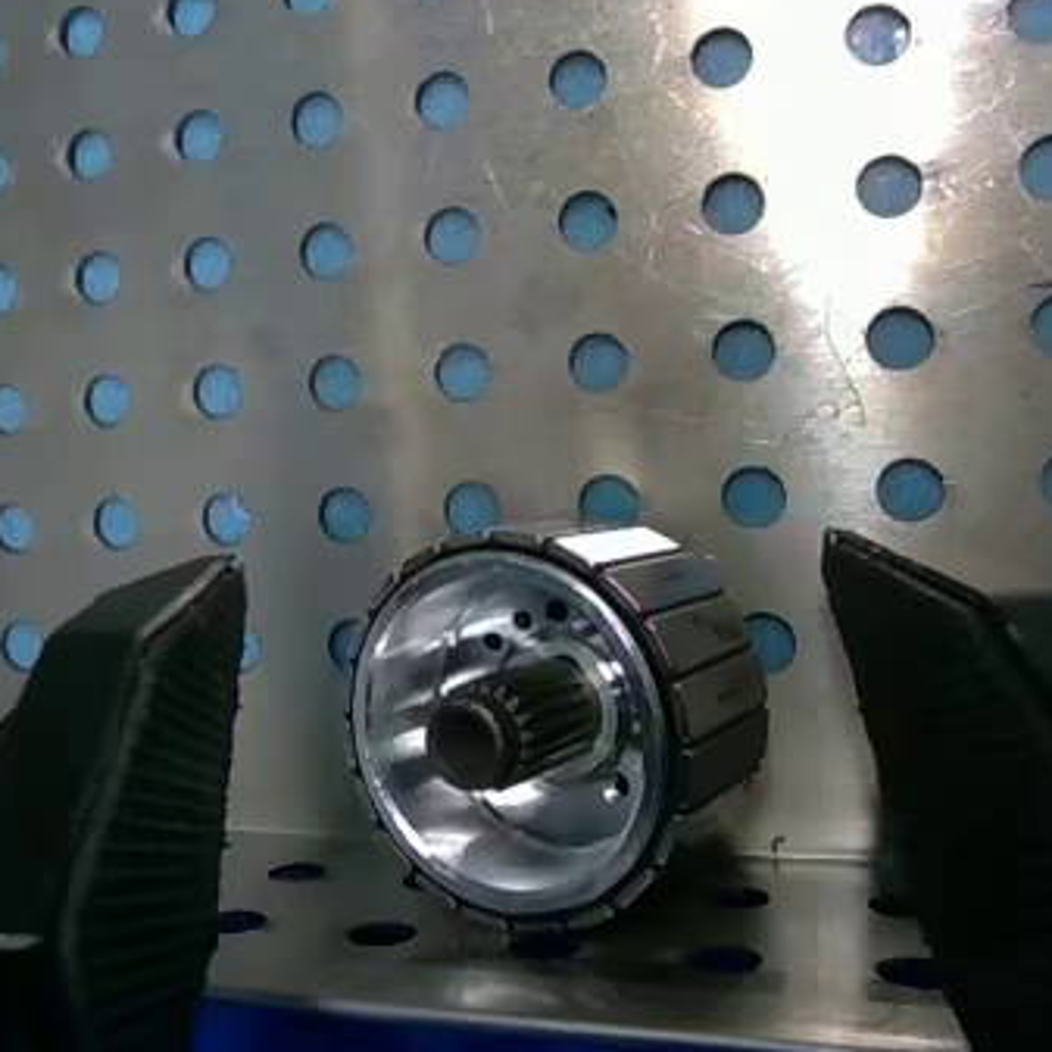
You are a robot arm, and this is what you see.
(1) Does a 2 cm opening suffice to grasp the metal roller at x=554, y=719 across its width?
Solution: No
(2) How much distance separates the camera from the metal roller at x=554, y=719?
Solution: 11.2 cm
